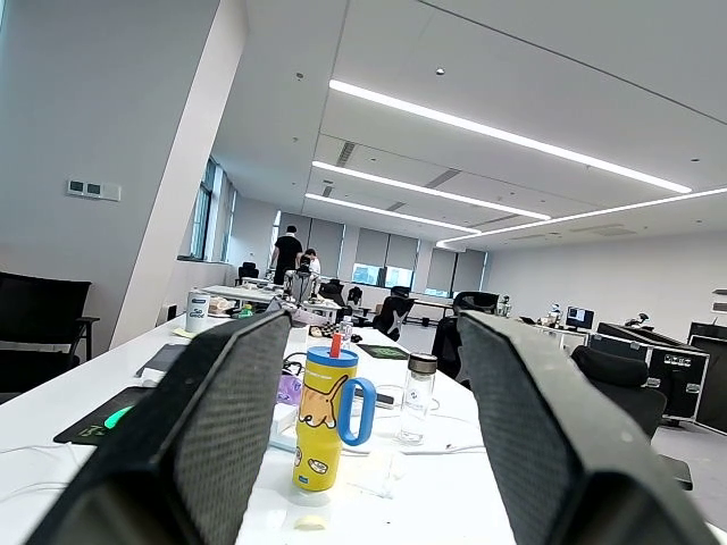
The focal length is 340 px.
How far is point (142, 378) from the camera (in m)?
0.838
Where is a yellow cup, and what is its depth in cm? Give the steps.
Location: (329, 380)
Edges: (298, 415), (372, 427)
Size in pixels = √((372 − 298)² + (427 − 415)²) = 75 px
Actual size ≈ 11.7 cm
Depth = focal length × actual size ÷ size in pixels = 340 × 11.7 ÷ 75 = 53.0 cm
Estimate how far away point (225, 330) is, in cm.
7.3
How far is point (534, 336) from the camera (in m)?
0.073
